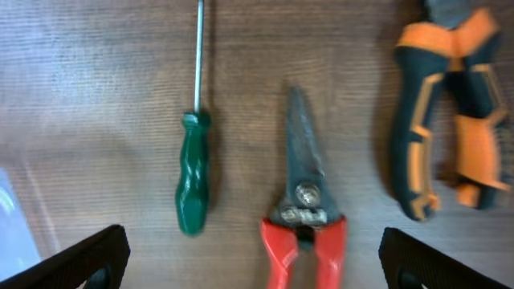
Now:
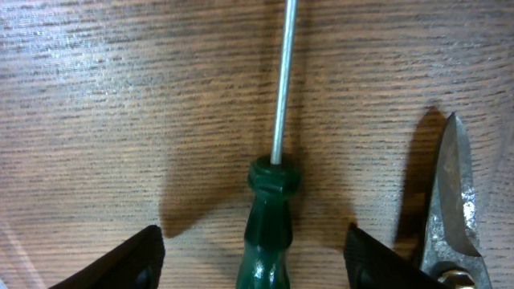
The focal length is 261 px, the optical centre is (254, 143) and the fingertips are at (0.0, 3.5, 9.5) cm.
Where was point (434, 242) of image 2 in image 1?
[293, 166]
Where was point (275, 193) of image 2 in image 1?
[195, 127]
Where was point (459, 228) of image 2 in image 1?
[307, 156]
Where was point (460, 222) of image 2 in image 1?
[307, 152]
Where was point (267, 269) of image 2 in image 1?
[190, 173]
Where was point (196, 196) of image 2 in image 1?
[153, 136]
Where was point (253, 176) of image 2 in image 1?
[184, 118]
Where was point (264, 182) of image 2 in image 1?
[189, 122]
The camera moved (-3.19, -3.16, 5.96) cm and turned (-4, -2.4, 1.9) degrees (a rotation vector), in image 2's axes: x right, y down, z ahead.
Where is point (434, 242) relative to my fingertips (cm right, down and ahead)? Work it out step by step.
In image 1: (293, 166)
Lens distortion: small
With the camera's turn undone = (293, 166) rotated by (4, 2.4, -1.9) degrees = (305, 146)
Disparity in x = 305 - 434 = -129 px
Pixels from centre = 305 - 254 = 51 px
Depth = (focal length * move right - pixels from centre * move ahead) / disparity = (261 * (-3.19) - 51 * 5.96) / (-129) = (-832.59 - 303.96) / (-129) = -1136.55 / (-129) = 8.8 cm
Right of the camera = (x - centre x) * depth / focal length = (434 - 254) * 8.8 / 261 = 6.1 cm
Down from the camera = (y - centre y) * depth / focal length = (242 - 143) * 8.8 / 261 = 3.3 cm
Offset = (right, down, depth) - fingertips = (6.1, 3.3, 8.8) - (0.0, 3.5, 9.5) = (6.1, -0.2, -0.7) cm
Would closing now pinch that exact spot? no
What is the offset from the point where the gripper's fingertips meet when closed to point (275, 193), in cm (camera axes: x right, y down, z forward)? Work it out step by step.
In image 1: (195, 127)
Lens distortion: small
With the camera's turn undone = (195, 127) rotated by (4, 2.4, -1.9) degrees = (205, 111)
Disparity in y = 111 - 193 = -82 px
Pixels from centre = 111 - 143 = -32 px
Depth = (focal length * move down - pixels from centre * move ahead) / disparity = (261 * (-3.16) - (-32) * 5.96) / (-82) = (-824.76 - (-190.72)) / (-82) = -634.04 / (-82) = 7.7 cm
Right of the camera = (x - centre x) * depth / focal length = (275 - 254) * 7.7 / 261 = 0.6 cm
Down from the camera = (y - centre y) * depth / focal length = (193 - 143) * 7.7 / 261 = 1.5 cm
Offset = (right, down, depth) - fingertips = (0.6, 1.5, 7.7) - (0.0, 3.5, 9.5) = (0.6, -2.0, -1.8) cm
Would closing now pinch that exact spot? no
